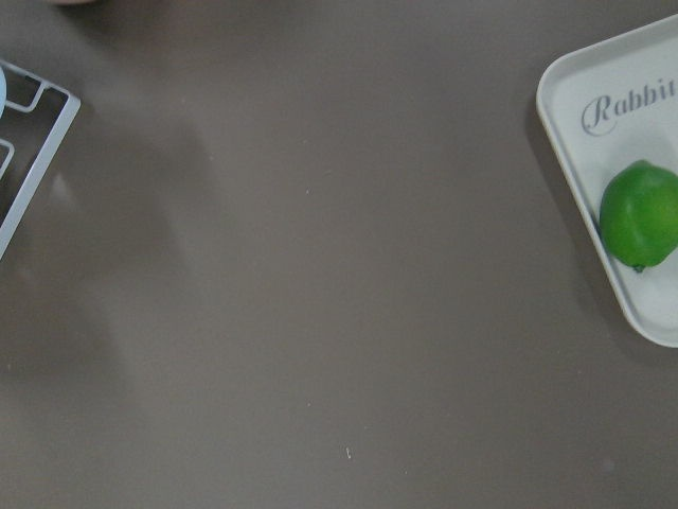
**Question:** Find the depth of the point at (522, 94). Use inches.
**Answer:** 14.3 inches

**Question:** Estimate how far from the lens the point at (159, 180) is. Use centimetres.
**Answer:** 37.6 centimetres

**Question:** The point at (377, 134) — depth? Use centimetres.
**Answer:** 36.8 centimetres

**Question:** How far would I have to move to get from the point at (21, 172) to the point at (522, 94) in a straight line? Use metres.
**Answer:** 0.386 metres

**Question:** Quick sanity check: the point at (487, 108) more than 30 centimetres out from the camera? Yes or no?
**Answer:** Yes

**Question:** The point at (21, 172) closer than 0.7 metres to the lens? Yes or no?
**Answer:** Yes

